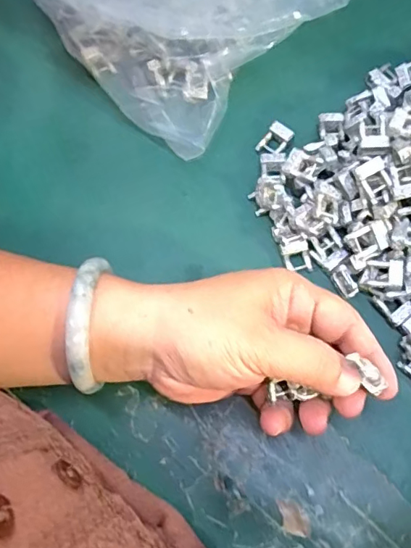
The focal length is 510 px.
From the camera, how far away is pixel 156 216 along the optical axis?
331mm

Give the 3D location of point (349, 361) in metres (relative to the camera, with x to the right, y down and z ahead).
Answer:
(0.066, 0.040, 0.234)

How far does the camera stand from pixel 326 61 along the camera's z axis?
35.5 cm

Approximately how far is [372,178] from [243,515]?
0.20 metres

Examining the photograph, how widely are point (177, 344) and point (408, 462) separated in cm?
15.2

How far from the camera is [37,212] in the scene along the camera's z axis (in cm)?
33.6

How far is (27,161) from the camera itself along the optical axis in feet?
1.15

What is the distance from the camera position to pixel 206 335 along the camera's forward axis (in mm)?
224

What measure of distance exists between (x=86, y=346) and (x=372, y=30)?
293mm

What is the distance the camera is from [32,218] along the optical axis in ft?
1.10

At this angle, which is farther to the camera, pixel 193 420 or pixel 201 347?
pixel 193 420

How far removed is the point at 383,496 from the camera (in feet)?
0.90

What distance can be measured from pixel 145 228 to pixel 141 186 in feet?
0.10

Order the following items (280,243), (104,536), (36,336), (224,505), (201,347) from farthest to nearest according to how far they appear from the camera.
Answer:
1. (280,243)
2. (224,505)
3. (36,336)
4. (201,347)
5. (104,536)

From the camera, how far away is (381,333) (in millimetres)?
304

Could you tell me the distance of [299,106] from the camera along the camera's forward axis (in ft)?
1.15

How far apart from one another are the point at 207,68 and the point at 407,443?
26.8cm

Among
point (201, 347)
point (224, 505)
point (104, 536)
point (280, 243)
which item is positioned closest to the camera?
point (104, 536)

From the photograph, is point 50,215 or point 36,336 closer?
point 36,336

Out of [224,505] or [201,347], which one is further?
[224,505]

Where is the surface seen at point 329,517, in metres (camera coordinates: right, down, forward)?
(0.066, 0.129, 0.270)

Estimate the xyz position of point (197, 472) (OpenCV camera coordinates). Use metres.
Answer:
(-0.004, 0.109, 0.283)

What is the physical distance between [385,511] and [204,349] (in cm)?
14.3
